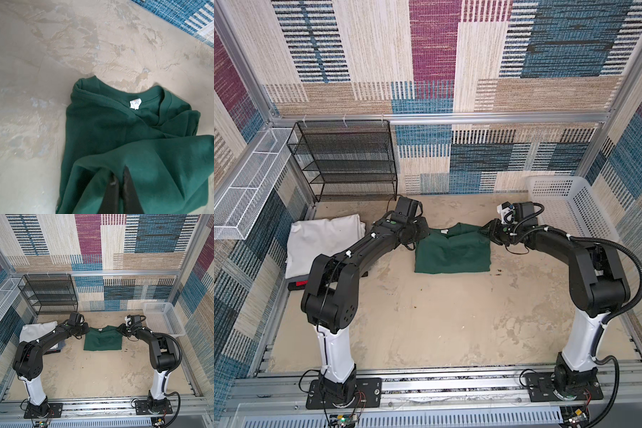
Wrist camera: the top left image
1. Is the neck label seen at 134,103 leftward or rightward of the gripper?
right
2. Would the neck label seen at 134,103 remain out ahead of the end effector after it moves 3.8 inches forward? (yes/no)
yes
